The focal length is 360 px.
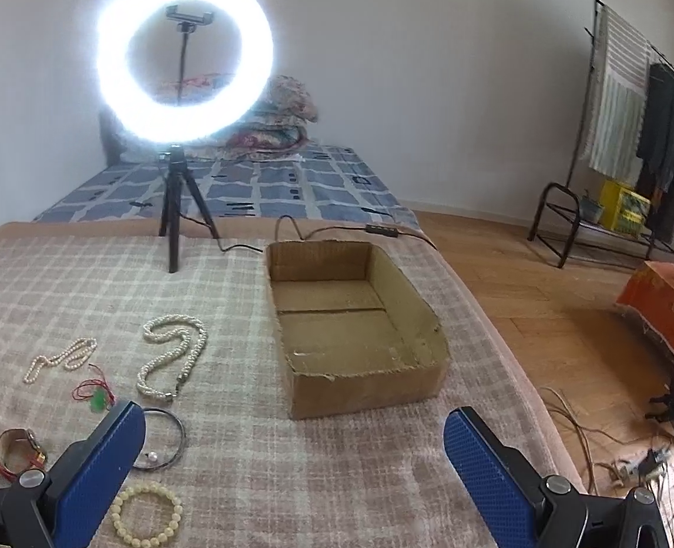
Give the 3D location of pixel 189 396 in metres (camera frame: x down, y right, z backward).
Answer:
(0.124, -0.148, -0.331)

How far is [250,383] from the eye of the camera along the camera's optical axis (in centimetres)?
36.0

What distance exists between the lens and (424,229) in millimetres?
1768

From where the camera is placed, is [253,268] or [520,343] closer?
[253,268]

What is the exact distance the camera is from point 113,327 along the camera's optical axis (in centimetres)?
39.5

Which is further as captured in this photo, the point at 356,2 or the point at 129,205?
the point at 356,2

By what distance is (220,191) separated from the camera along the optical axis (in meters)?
0.932

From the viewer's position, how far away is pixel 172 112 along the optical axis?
46.7cm

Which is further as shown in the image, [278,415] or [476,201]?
[476,201]

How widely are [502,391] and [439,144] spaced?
1690 millimetres

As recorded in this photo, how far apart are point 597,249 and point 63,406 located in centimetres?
275.5

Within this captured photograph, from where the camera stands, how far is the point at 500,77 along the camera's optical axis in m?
1.631

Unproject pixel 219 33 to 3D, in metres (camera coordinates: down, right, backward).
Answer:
(-1.149, -0.508, -1.371)

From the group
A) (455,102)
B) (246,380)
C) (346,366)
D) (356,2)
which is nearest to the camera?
(246,380)

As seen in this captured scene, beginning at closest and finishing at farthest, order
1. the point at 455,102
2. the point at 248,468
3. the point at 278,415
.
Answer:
the point at 248,468
the point at 278,415
the point at 455,102

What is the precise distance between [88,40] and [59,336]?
1077 mm

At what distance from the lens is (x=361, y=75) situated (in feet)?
5.215

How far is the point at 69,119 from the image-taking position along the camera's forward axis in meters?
0.816

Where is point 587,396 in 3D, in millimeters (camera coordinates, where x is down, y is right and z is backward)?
(348, 785, -869)

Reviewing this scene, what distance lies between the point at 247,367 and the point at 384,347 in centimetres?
16.4

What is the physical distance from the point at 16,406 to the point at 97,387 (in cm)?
10.6

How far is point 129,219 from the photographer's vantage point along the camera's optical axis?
0.676m

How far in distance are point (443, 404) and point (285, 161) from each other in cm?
113.3
